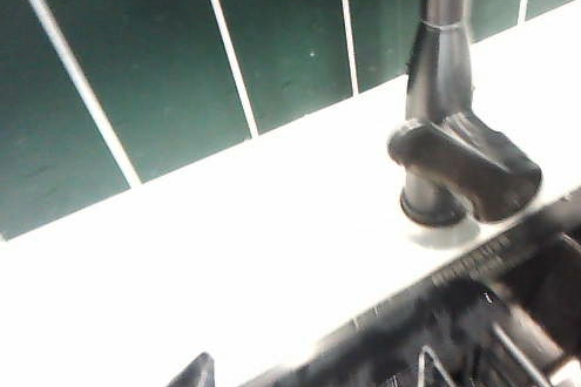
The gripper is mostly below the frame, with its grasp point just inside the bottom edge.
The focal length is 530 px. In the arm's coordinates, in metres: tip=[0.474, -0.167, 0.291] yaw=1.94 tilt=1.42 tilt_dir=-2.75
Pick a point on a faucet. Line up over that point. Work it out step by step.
Faucet: at (457, 160)
Going straight down, the gripper lands: below the picture
Offset right in the picture ≈ 0.039 m
Offset up in the picture ≈ 0.133 m
Picture right, in the arm's axes = (cos(yaw), sin(yaw)) = (cos(1.94), sin(1.94)) = (-0.361, 0.933)
Picture up, in the arm's axes = (-sin(yaw), cos(yaw)) = (-0.933, -0.361)
Move = offset right * picture right + offset up * picture up = 0.039 * (-0.361, 0.933) + 0.133 * (-0.933, -0.361) = (-0.138, -0.012) m
Goal = tip + move = (0.474, -0.167) + (-0.138, -0.012) = (0.336, -0.179) m
Distance to move = sqrt((-0.138)^2 + (-0.012)^2) = 0.139 m
Already lined up (within 0.02 m)? 0.139 >= 0.02, so no
